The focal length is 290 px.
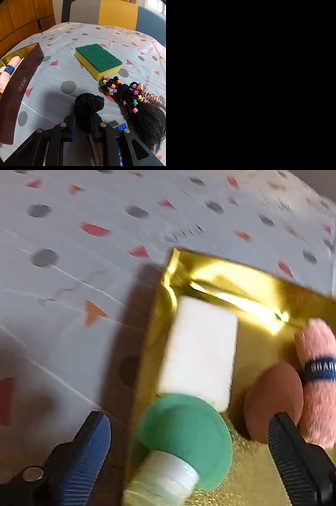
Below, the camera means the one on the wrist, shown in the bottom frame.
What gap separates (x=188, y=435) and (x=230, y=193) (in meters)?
0.462

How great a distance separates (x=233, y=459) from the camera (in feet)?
0.705

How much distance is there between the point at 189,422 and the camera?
194mm

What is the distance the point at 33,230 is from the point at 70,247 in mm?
60

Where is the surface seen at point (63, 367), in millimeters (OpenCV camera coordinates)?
(-84, 24, 226)

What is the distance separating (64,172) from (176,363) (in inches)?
15.13

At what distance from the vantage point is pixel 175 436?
183 mm

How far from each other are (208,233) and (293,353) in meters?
0.204

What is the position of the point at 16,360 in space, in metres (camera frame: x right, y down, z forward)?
(-0.125, 0.018, 0.217)

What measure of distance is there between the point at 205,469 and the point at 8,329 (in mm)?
196

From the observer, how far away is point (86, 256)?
0.999ft

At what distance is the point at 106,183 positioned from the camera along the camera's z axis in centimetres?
41.0

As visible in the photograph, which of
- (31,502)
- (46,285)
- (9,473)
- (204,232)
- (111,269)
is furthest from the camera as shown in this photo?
(204,232)

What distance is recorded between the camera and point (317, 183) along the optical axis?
0.794 m

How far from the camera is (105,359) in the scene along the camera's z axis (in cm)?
23.9

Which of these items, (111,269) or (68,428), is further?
(111,269)

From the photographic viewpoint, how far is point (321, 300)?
29.3 cm

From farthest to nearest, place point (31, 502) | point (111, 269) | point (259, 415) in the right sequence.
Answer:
point (111, 269)
point (259, 415)
point (31, 502)

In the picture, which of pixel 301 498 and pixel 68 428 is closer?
pixel 301 498

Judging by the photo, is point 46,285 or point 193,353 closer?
point 193,353

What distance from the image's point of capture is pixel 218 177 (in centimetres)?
52.0

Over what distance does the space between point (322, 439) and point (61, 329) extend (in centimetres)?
24.6

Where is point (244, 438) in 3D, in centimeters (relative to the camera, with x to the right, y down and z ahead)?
(6.2, 8.4, 22.7)
